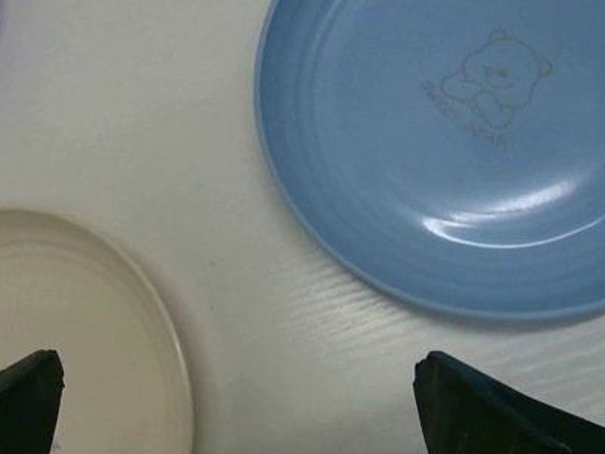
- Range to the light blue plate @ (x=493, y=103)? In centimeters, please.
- About 26cm
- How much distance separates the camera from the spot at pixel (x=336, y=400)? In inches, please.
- About 10in
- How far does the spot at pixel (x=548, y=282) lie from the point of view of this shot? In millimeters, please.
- About 236mm
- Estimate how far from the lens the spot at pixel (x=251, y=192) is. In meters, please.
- About 0.28m
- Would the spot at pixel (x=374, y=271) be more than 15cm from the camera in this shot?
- Yes
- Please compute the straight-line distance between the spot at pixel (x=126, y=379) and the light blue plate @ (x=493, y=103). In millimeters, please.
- About 200mm
